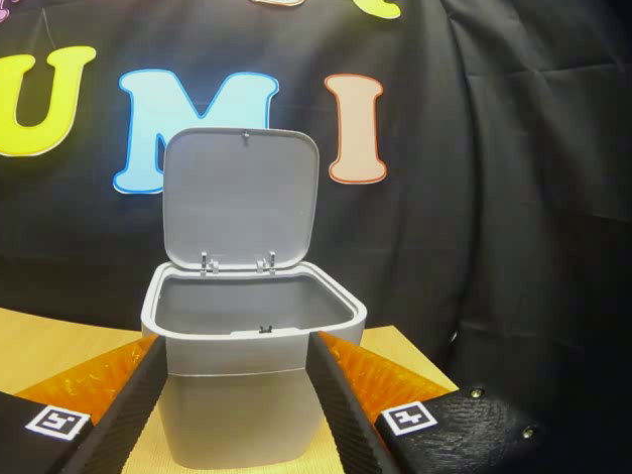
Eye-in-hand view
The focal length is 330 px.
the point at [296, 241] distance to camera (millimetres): 436
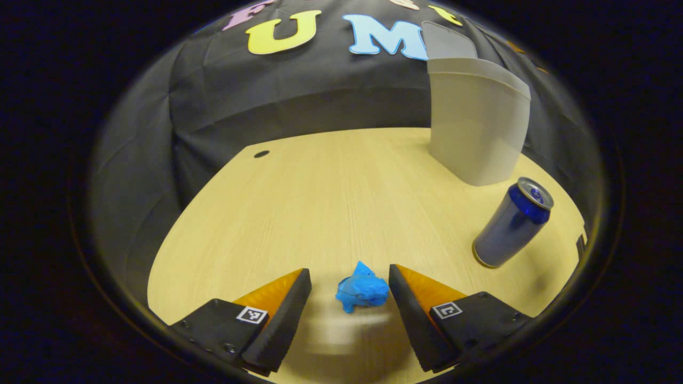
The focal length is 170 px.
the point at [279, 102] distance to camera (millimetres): 556
